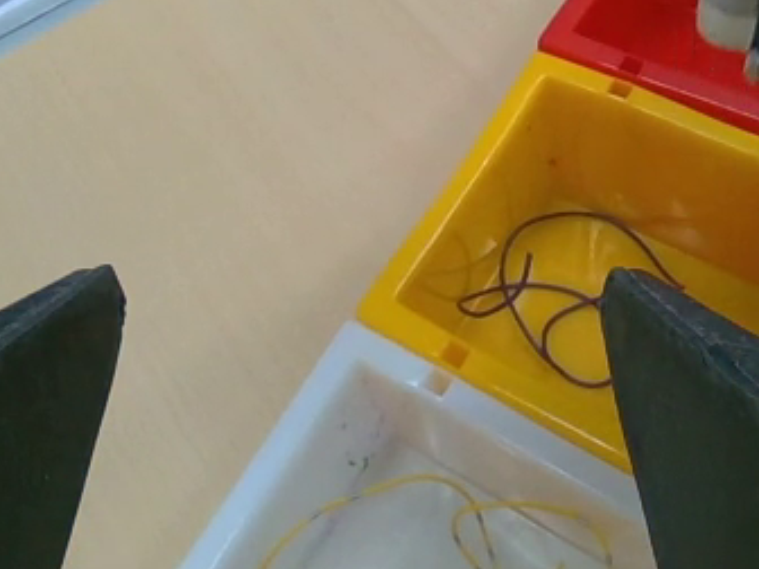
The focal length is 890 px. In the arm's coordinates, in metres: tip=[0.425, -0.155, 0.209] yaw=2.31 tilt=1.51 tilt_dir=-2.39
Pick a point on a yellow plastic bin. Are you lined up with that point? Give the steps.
Yellow plastic bin: at (721, 199)
Spot straight below the gripper: (462, 550)
Gap right in the image ≈ 0.101 m
Gap up in the image ≈ 0.102 m
Image right, in the arm's axes = (cos(yaw), sin(yaw)) = (cos(2.31), sin(2.31)) = (-0.674, 0.739)
Image up, in the arm's axes = (-sin(yaw), cos(yaw)) = (-0.739, -0.674)
Move = gap right · image right + gap up · image up = 0.101 · (-0.674, 0.739) + 0.102 · (-0.739, -0.674) = (-0.143, 0.006) m
Goal = tip + move = (0.425, -0.155) + (-0.143, 0.006) = (0.282, -0.149) m
Distance to move = √((-0.143)² + 0.006²) = 0.143 m
Lined up (within 0.02 m)? 0.143 ≥ 0.02, so no
